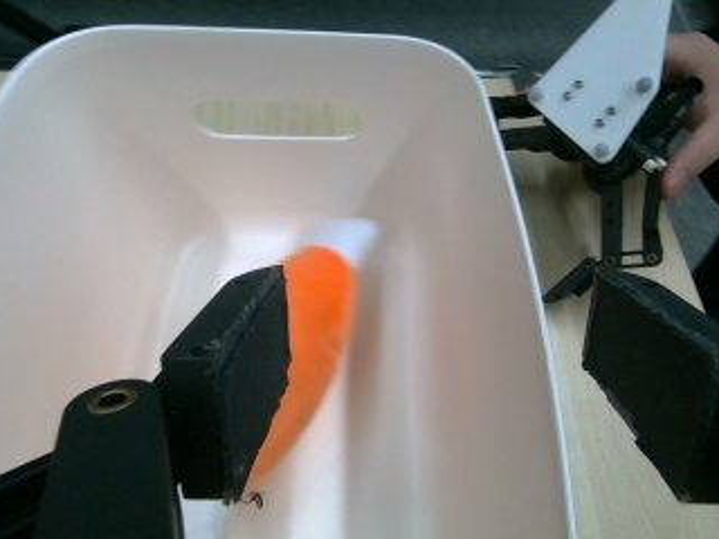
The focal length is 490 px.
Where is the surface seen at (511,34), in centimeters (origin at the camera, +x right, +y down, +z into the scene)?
(42.1, -65.0, 131.7)

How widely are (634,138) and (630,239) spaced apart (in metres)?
0.109

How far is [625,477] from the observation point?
26.1 cm

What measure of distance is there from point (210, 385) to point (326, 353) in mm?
202

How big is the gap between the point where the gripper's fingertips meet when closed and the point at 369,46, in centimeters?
13.9

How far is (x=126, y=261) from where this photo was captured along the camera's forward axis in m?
0.273

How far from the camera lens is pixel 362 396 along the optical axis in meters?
0.283

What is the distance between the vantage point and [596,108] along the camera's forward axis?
0.222 meters

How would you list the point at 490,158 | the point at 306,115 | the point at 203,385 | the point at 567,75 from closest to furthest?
1. the point at 203,385
2. the point at 490,158
3. the point at 567,75
4. the point at 306,115

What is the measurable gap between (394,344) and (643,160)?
170mm

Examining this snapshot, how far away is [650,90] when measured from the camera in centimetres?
20.9

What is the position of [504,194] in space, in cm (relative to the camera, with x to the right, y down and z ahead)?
(5.5, -2.8, 18.0)

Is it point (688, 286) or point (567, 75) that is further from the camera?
point (688, 286)

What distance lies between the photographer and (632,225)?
1.048 feet

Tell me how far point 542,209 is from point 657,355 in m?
0.288

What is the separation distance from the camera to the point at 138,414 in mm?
63

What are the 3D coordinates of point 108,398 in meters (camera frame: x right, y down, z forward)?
(-0.033, 0.017, 0.068)

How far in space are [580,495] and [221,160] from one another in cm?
26.7

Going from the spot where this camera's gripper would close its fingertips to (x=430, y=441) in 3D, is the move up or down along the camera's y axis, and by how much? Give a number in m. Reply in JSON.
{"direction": "down", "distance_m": 0.089}

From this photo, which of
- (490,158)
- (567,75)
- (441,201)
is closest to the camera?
(490,158)

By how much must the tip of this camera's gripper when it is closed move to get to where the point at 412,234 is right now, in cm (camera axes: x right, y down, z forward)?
(1.6, -3.0, 19.5)

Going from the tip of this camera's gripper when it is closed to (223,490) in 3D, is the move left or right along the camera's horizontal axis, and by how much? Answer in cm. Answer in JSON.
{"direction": "left", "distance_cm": 3.8}

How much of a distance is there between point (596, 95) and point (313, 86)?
13.3 cm

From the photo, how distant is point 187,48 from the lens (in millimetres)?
206

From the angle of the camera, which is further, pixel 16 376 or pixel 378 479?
pixel 378 479

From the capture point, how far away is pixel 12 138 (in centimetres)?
19.2
